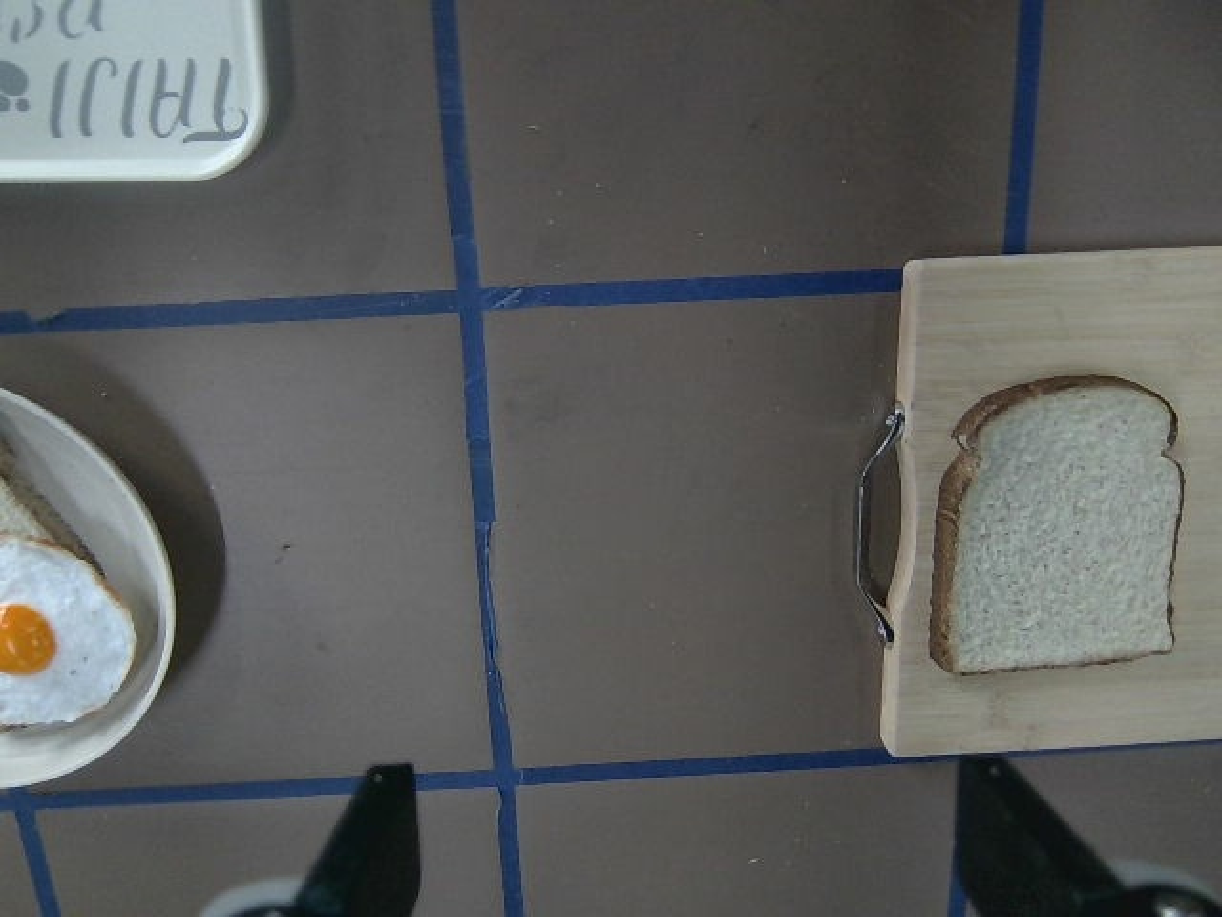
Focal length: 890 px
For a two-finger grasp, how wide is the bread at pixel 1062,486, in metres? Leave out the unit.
0.107
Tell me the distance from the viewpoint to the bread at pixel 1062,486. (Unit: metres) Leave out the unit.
0.388
